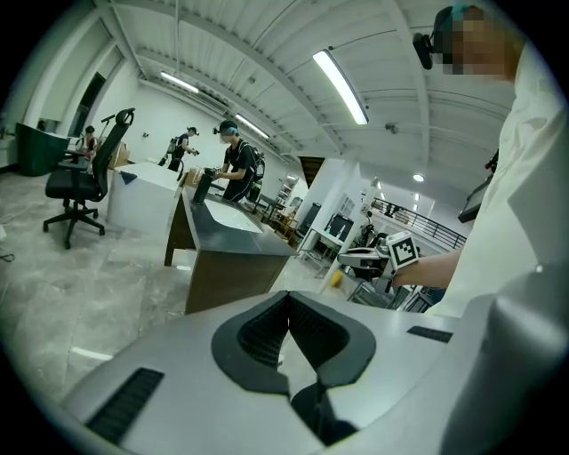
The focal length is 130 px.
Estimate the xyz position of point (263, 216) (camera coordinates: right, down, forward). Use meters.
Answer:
(-0.663, -0.305, 3.982)

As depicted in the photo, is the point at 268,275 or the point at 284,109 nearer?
the point at 268,275

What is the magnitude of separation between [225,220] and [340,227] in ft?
8.521

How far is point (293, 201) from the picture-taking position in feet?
15.411

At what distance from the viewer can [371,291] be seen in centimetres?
189.9

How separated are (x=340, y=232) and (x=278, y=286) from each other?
5.646 ft

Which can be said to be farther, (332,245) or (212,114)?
(212,114)

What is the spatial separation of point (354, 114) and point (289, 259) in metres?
2.618

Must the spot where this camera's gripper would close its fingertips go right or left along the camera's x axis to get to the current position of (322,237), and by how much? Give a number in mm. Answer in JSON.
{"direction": "right", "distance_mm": 751}

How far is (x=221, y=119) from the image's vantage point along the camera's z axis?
10.896 feet

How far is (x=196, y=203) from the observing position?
58.6 centimetres

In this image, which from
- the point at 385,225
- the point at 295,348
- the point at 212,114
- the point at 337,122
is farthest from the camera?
the point at 385,225

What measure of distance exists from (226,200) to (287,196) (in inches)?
156.39

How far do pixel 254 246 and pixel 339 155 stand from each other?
3463 millimetres

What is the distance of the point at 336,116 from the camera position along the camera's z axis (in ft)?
6.751

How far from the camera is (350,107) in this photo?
136.0cm

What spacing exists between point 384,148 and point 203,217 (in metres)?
3.245

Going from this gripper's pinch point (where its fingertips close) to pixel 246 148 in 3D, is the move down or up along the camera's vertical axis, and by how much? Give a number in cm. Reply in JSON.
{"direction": "up", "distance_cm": 93.1}

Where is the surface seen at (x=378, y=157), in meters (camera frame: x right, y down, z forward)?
(2.114, -1.577, 2.517)

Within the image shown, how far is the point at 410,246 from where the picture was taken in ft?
0.779

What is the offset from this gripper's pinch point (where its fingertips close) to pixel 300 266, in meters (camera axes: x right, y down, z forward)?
(0.280, 0.699, 2.365)

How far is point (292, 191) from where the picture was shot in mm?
4833

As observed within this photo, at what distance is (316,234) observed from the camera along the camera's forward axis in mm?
2842

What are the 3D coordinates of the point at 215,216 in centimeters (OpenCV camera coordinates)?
(-33.3, -4.8, 59.5)

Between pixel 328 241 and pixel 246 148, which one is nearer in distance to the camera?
pixel 246 148

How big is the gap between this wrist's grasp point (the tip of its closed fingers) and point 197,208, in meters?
0.606

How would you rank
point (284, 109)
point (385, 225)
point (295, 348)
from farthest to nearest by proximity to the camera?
point (385, 225), point (284, 109), point (295, 348)
